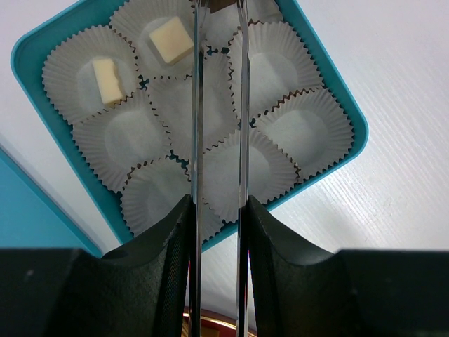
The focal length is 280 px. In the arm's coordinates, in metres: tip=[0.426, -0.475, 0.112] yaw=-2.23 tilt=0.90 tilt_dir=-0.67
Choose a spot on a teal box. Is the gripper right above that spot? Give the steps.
Teal box: at (31, 49)
Going straight down, the gripper lands at: (219, 194)
Error right in the picture ≈ -0.129 m
Error up in the picture ≈ 0.103 m
Picture right, in the arm's axes = (cos(yaw), sin(yaw)) = (cos(-2.23), sin(-2.23)) = (-0.612, -0.790)
Picture up, in the arm's axes = (-sin(yaw), cos(yaw)) = (0.790, -0.612)
Move = error right · picture right + error up · picture up = -0.129 · (-0.612, -0.790) + 0.103 · (0.790, -0.612) = (0.160, 0.039) m
Target = tip + move = (0.426, -0.475) + (0.160, 0.039) = (0.586, -0.436) m
Length of the move = √(0.160² + 0.039²) = 0.165 m
Lined up (within 0.02 m)? 0.165 ≥ 0.02, so no
